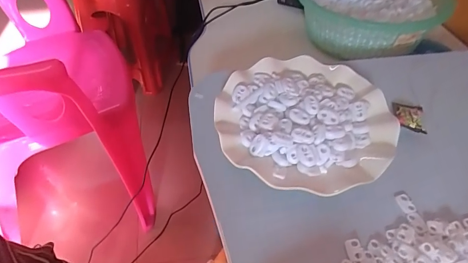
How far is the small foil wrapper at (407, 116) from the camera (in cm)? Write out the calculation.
Edges: (392, 111), (423, 111)
True size ≈ 3.2 cm
Size in the image = 423 - 392 = 31 px
Focal length ≈ 350 px
Depth = focal length * true size / size in the image = 350 * 3.2 / 31 = 36.1 cm
